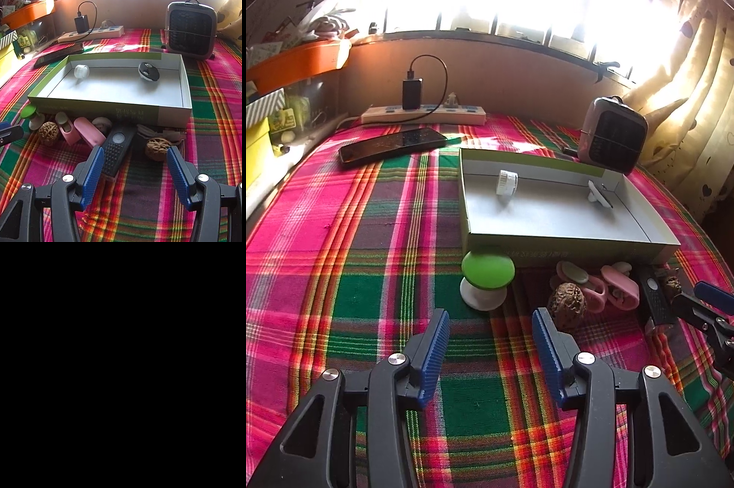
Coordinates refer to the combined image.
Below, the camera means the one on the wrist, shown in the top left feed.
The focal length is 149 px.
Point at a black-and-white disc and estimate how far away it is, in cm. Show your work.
Pixel: (148, 71)
Edges: (138, 67), (159, 77)
Size in the image = sqrt((159 - 138)^2 + (77 - 67)^2) = 23 px
Physical size: about 4.1 cm
Distance from the camera = focal length * physical size / size in the image = 149 * 4.1 / 23 = 26.6 cm
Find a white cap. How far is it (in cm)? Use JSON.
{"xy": [81, 71], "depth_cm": 26.2}
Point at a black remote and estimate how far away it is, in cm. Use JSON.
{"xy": [116, 150], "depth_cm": 14.4}
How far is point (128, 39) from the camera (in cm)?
43.4
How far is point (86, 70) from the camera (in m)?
0.273
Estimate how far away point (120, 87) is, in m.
0.248
